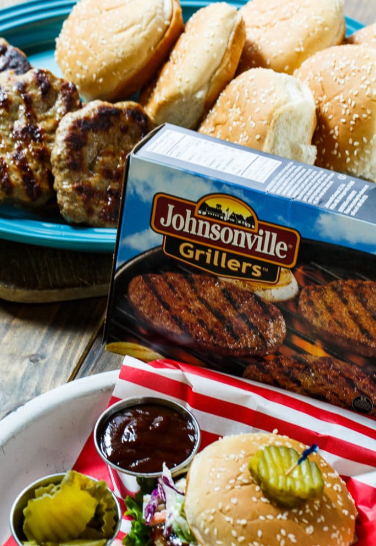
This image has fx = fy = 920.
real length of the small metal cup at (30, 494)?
6.1 cm.
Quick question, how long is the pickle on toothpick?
4.2 cm.
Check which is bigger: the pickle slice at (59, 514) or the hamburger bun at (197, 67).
The hamburger bun.
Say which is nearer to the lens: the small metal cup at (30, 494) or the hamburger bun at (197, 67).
The small metal cup.
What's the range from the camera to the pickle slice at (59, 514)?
50.7 cm.
